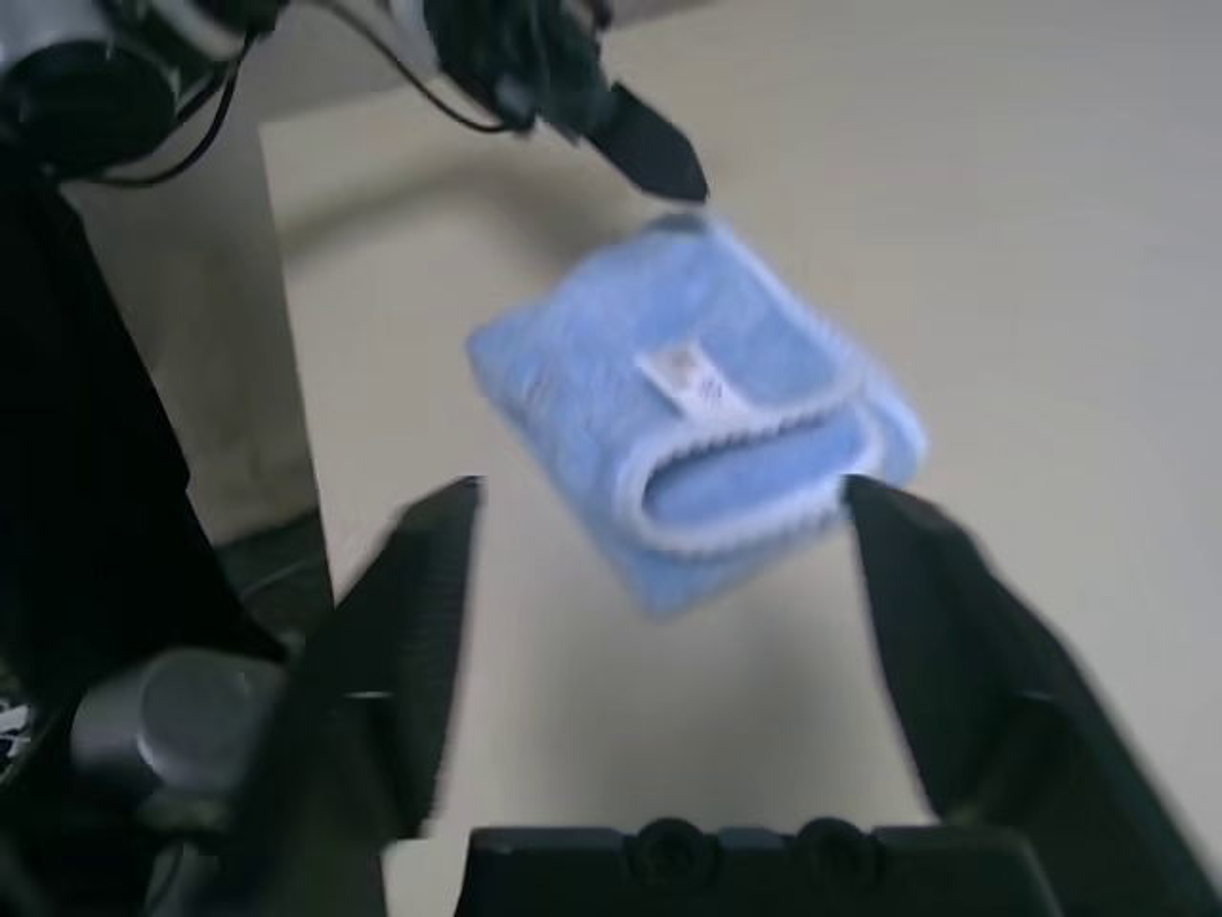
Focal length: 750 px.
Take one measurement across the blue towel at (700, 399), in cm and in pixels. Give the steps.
True size ≈ 12.2 cm
Edge pixels: (562, 491), (821, 319)
Size in pixels = √((821 − 562)² + (491 − 319)²) = 311 px
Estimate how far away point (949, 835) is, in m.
0.069
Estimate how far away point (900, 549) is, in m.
0.114
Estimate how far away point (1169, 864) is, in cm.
6.7
